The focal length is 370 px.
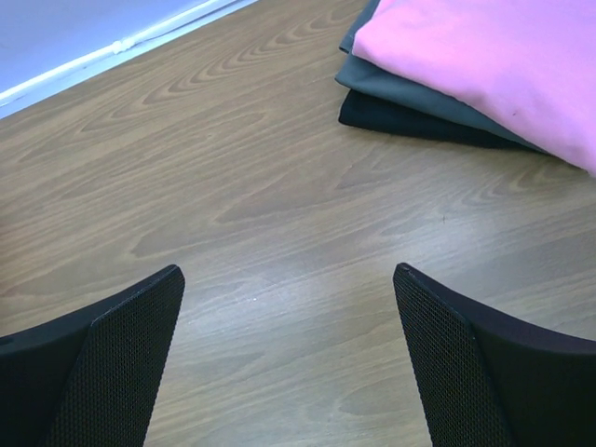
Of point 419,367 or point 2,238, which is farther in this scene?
point 2,238

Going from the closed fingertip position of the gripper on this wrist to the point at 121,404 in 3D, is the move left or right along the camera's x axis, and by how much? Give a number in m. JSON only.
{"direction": "left", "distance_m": 0.043}

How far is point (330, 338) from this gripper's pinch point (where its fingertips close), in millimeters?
220

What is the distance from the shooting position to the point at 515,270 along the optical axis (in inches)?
12.60

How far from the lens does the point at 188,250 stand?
395 mm

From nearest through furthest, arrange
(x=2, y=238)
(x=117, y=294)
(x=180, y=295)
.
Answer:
(x=117, y=294)
(x=180, y=295)
(x=2, y=238)

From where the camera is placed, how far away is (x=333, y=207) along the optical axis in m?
0.365

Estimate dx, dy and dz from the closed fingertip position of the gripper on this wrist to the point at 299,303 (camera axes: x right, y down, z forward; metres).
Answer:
(0.005, 0.057, 0.211)

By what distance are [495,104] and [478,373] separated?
0.247 metres

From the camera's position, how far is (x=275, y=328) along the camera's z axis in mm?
362

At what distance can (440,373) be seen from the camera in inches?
4.00

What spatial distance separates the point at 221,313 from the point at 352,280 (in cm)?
13.9

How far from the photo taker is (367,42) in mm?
297

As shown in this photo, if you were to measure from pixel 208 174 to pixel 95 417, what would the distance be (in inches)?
13.19

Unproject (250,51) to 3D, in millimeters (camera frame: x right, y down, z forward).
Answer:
(-57, -197, 411)

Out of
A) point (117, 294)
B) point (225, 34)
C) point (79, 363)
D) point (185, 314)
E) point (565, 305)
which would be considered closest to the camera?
point (79, 363)

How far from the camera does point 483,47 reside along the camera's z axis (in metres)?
0.267

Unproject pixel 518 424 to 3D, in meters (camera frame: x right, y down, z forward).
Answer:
(0.040, 0.036, 0.066)

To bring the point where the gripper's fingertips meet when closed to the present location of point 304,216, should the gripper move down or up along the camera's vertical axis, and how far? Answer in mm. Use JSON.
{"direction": "up", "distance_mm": 29}

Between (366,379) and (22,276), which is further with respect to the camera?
(22,276)

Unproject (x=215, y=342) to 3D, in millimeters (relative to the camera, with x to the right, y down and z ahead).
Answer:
(-87, 120, 374)

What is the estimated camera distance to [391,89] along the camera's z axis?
0.314m

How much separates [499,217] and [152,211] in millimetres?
358

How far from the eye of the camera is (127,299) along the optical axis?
10.7 cm

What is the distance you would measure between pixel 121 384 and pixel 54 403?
1.08 inches

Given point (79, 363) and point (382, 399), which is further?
point (382, 399)
